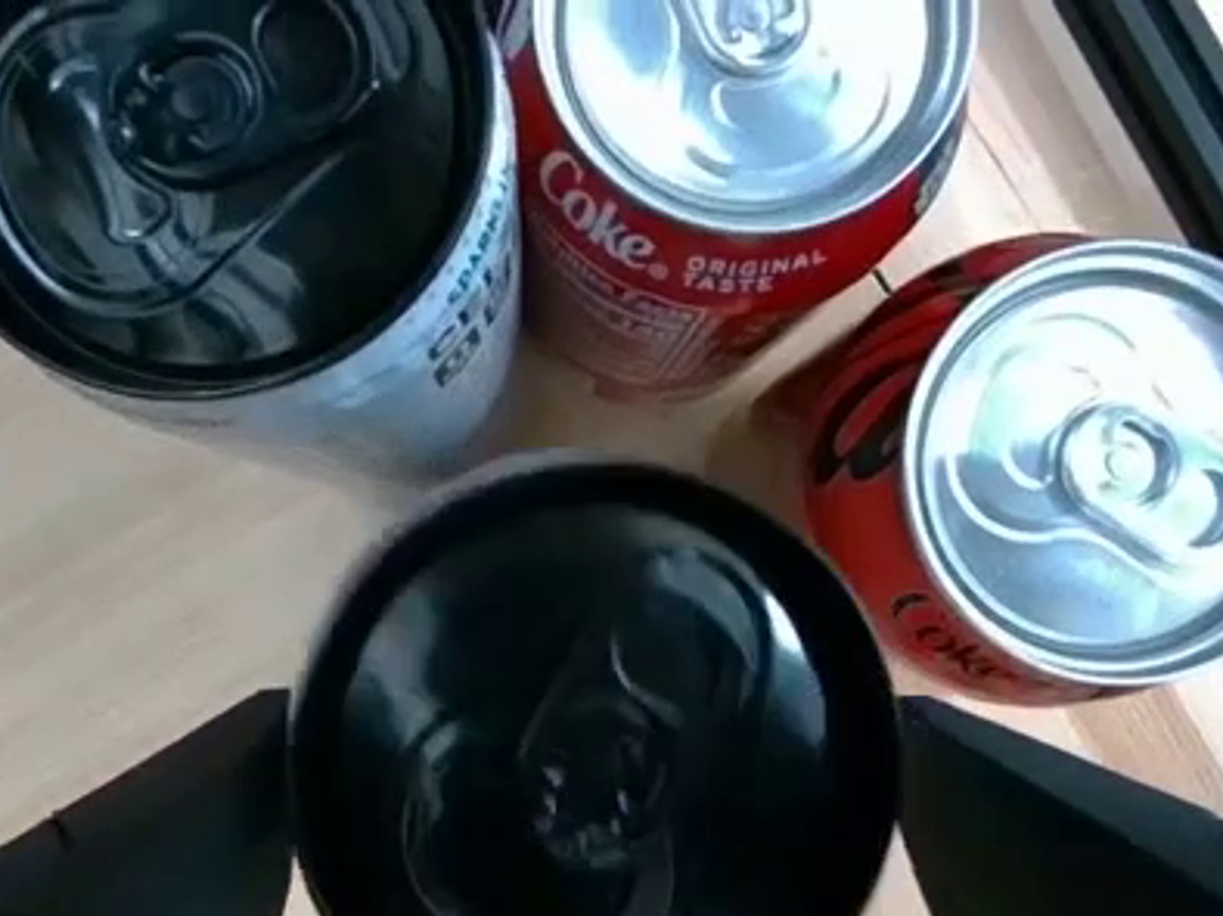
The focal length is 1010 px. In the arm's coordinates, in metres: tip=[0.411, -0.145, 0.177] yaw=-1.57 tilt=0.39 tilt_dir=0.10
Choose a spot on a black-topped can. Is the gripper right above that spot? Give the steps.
Black-topped can: pixel (600, 734)
Going straight down, the gripper lands at: (623, 732)
Gap right in the picture: about -0.003 m
Gap up in the picture: about 0.002 m
Picture right, in the arm's axes = (cos(yaw), sin(yaw)) = (cos(-1.57), sin(-1.57)) = (0.001, -1.000)
Picture up, in the arm's axes = (-sin(yaw), cos(yaw)) = (1.000, 0.001)
Move = gap right * picture right + gap up * picture up = -0.003 * (0.001, -1.000) + 0.002 * (1.000, 0.001) = (0.002, 0.003) m
New position = tip + move = (0.411, -0.145) + (0.002, 0.003) = (0.413, -0.142) m
Distance to move = sqrt(0.002^2 + 0.003^2) = 0.004 m
Lined up (within 0.02 m)? 0.004 < 0.02, so yes
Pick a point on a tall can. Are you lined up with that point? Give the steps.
Tall can: pixel (1069, 423)
Going straight down, the gripper lands at: (623, 732)
Gap right in the picture: about 0.055 m
Gap up in the picture: about 0.036 m
Picture right, in the arm's axes = (cos(yaw), sin(yaw)) = (cos(-1.57), sin(-1.57)) = (0.001, -1.000)
Picture up, in the arm's axes = (-sin(yaw), cos(yaw)) = (1.000, 0.001)
Move = gap right * picture right + gap up * picture up = 0.055 * (0.001, -1.000) + 0.036 * (1.000, 0.001) = (0.036, -0.055) m
New position = tip + move = (0.411, -0.145) + (0.036, -0.055) = (0.447, -0.200) m
Distance to move = sqrt(0.036^2 + (-0.055)^2) = 0.066 m
Lined up (within 0.02 m)? 0.066 >= 0.02, so no
